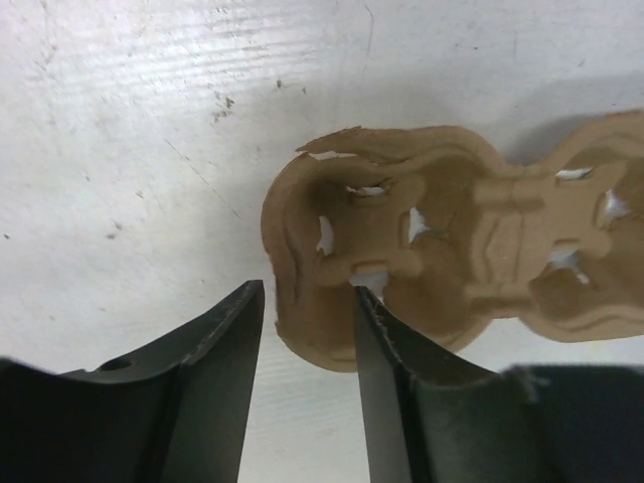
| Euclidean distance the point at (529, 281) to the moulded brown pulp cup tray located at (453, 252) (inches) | 1.4 |
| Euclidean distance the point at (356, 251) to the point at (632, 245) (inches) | 5.6 |
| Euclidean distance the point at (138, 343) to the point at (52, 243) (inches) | 2.6 |
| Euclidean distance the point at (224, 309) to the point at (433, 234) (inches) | 4.7 |
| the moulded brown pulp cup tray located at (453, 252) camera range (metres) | 0.182 |
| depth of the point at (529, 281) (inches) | 6.9 |
